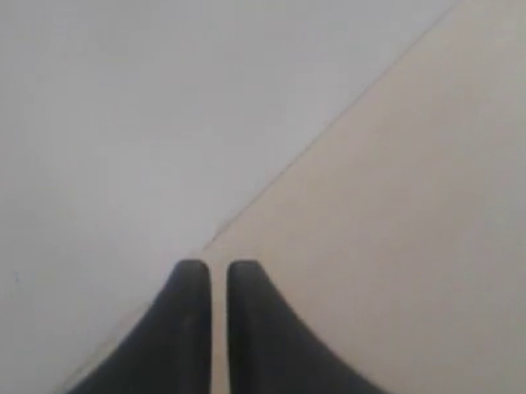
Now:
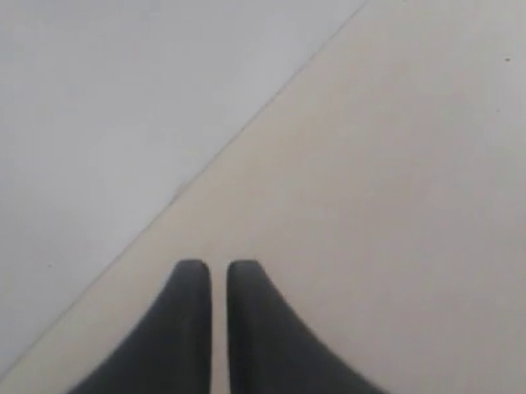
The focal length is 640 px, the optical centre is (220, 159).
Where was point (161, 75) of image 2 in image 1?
[207, 123]
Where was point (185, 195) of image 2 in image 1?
[228, 231]
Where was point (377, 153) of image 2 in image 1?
[413, 197]
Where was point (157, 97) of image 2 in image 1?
[203, 142]
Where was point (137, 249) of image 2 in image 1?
hidden
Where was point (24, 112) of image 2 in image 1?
[84, 161]
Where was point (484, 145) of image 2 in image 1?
[519, 192]
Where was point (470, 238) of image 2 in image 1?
[500, 284]
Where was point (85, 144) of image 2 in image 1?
[136, 186]
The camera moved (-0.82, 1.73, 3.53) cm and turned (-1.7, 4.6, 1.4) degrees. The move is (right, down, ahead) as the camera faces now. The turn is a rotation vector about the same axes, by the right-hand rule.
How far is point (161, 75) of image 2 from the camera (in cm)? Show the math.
Match in image 1: (207, 123)
Lens distortion: small
With the camera's turn undone = (207, 123) rotated by (1.7, -4.6, -1.4) degrees = (154, 105)
Disparity in y = 105 - 75 = 30 px
Pixels from centre = 105 - 159 = -54 px
Depth = (focal length * move down - pixels from centre * move ahead) / disparity = (640 * 1.73 - (-54) * 3.53) / 30 = (1107.2 - (-190.62)) / 30 = 1297.82 / 30 = 43.3 cm
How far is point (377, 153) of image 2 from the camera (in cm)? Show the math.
Match in image 1: (413, 197)
Lens distortion: small
With the camera's turn undone = (413, 197) rotated by (1.7, -4.6, -1.4) degrees = (359, 173)
Disparity in y = 173 - 153 = 20 px
Pixels from centre = 173 - 159 = 14 px
Depth = (focal length * move down - pixels from centre * move ahead) / disparity = (640 * 1.73 - 14 * 3.53) / 20 = (1107.2 - 49.42) / 20 = 1057.78 / 20 = 52.9 cm
